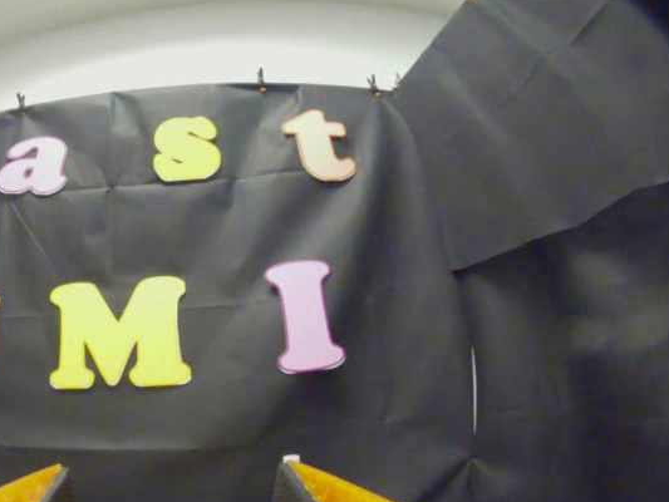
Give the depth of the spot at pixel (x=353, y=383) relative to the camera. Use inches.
37.3 inches.

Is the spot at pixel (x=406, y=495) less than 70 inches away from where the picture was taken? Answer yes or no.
Yes.

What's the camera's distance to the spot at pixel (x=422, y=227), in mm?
1160 millimeters.

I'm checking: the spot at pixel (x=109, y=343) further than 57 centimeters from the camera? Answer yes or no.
Yes.

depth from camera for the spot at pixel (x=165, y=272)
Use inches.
38.0 inches.

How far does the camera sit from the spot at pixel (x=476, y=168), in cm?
105.6 centimeters.

